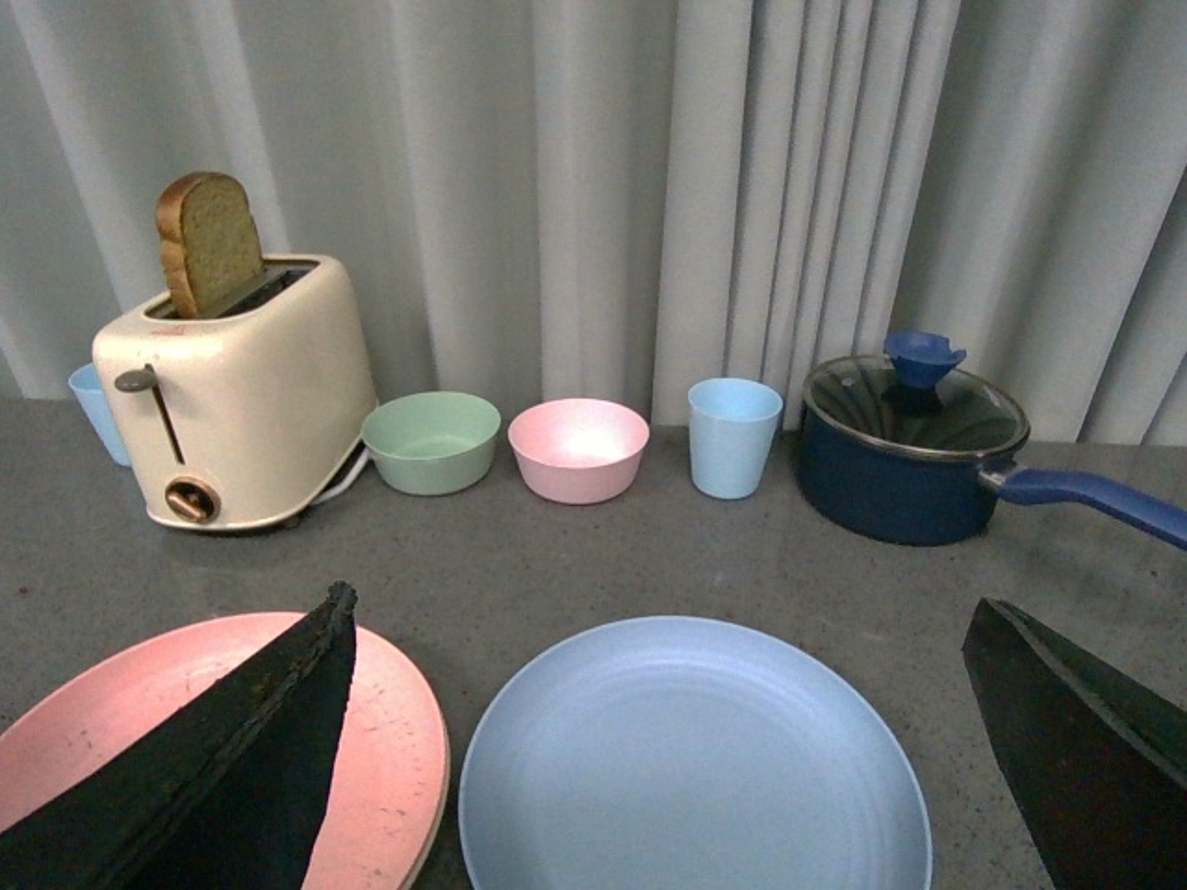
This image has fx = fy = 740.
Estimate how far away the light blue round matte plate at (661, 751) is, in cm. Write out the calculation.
Physical size ≈ 22.1 cm
Opposite edges: (468, 753), (904, 753)
Size in the image = 904 − 468 = 436 px
Depth = focal length × physical size / size in the image = 740 × 22.1 / 436 = 37.5 cm
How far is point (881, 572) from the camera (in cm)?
53.9
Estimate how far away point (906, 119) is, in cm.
55.9
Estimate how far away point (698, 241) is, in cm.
61.8
